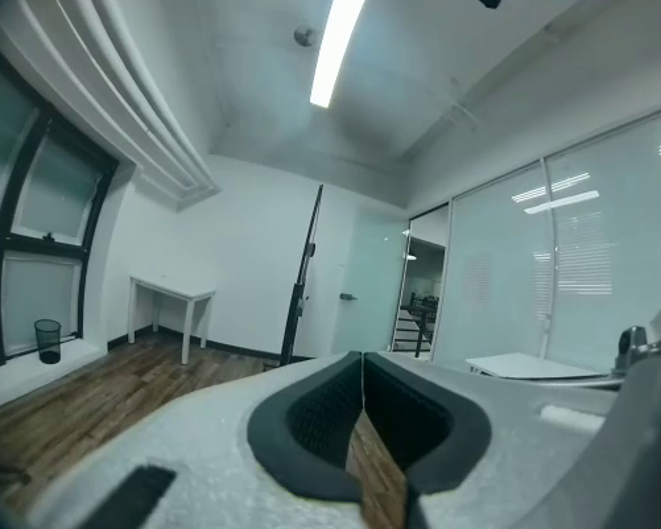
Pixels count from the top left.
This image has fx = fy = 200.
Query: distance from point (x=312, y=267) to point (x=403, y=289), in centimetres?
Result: Around 140.2 cm
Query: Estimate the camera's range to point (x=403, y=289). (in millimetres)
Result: Around 2873 mm
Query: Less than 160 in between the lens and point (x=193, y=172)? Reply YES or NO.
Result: YES
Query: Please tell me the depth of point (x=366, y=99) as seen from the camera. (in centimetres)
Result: Around 208.4 cm
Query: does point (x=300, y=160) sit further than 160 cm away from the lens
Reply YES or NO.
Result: YES
